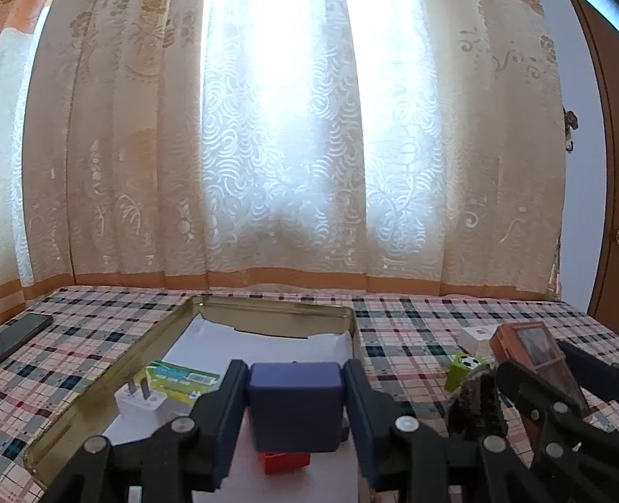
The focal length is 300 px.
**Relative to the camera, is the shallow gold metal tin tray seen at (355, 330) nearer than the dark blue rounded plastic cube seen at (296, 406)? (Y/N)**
N

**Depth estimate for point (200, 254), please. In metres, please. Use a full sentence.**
Point (200, 254) has a depth from the camera of 0.501 metres.

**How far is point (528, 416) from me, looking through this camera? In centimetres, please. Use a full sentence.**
In this image, the depth of point (528, 416) is roughly 9.0 centimetres.

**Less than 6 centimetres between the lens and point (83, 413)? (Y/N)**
N

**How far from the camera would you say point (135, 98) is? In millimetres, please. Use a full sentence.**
Point (135, 98) sits 416 millimetres from the camera.

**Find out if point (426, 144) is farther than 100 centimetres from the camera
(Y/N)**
N

